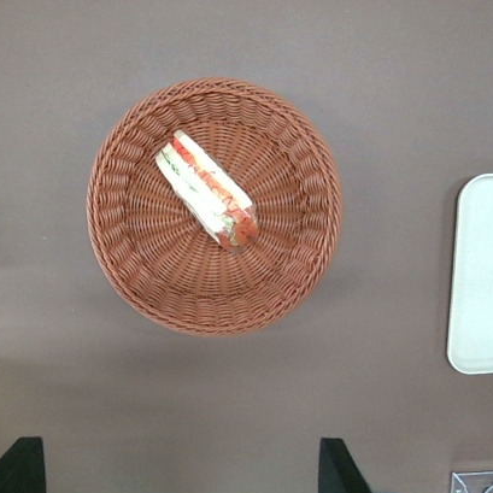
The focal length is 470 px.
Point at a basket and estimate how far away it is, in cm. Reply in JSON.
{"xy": [157, 253], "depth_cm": 59.0}
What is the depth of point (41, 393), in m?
0.65
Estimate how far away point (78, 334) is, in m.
0.63
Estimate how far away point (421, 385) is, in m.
0.65
